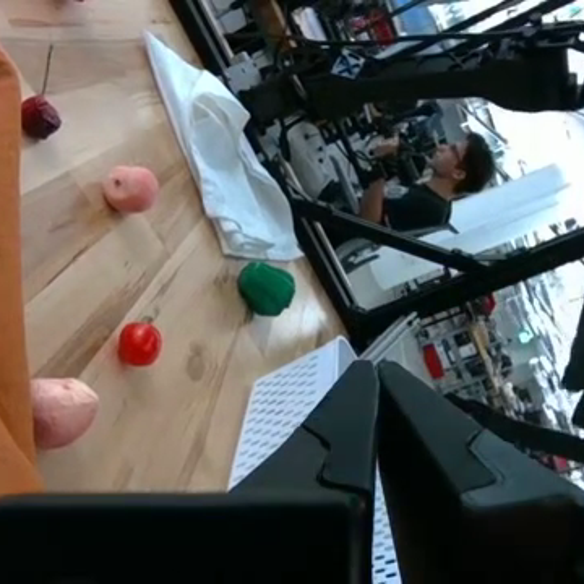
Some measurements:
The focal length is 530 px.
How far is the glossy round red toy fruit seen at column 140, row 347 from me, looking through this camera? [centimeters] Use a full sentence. The glossy round red toy fruit seen at column 140, row 347 sits 30.2 centimeters from the camera.
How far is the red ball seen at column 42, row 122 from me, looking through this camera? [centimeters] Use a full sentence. The red ball seen at column 42, row 122 sits 29.1 centimeters from the camera.
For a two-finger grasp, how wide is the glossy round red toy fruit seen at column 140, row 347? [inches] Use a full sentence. The glossy round red toy fruit seen at column 140, row 347 has a width of 0.9 inches.
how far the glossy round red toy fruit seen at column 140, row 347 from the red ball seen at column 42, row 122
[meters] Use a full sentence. Taking depth into account, the glossy round red toy fruit seen at column 140, row 347 and the red ball seen at column 42, row 122 are 0.137 meters apart.
